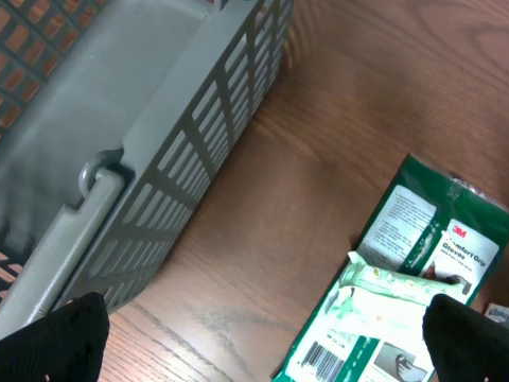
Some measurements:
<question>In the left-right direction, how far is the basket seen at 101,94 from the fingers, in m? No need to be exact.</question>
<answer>left 0.19</answer>
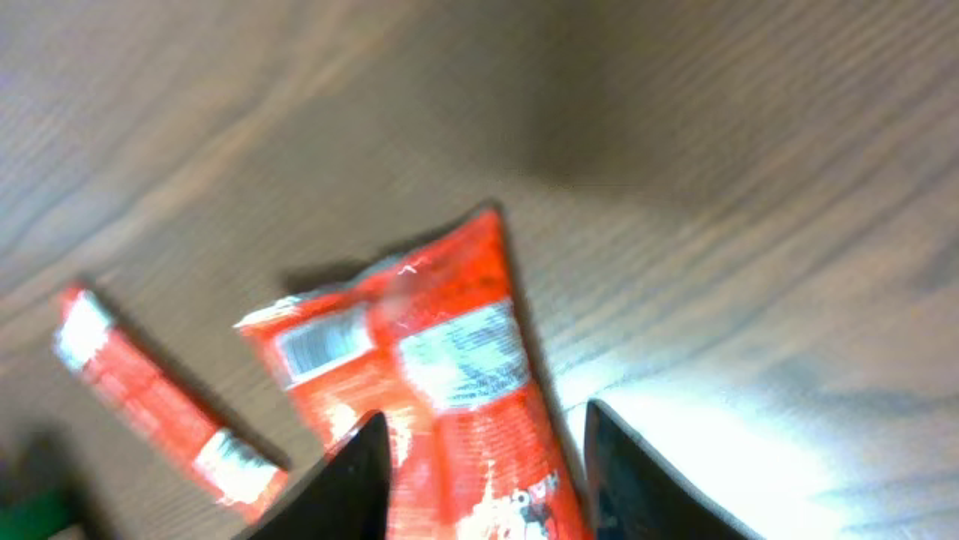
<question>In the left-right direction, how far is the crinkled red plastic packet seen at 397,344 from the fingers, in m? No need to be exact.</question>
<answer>left 0.03</answer>
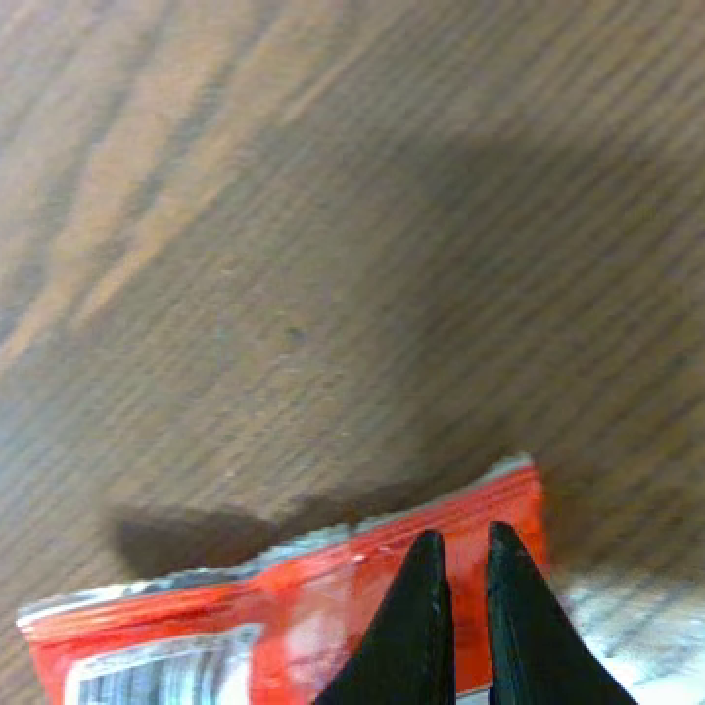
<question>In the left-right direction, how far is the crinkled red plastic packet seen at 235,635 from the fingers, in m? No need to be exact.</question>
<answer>left 0.05</answer>
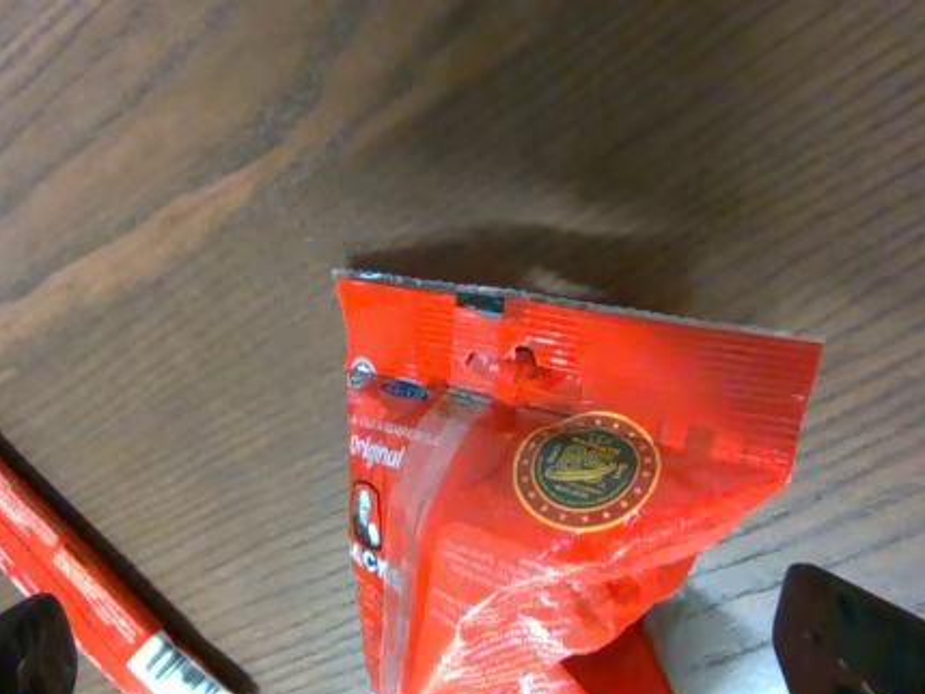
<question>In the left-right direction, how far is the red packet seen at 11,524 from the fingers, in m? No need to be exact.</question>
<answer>left 0.13</answer>
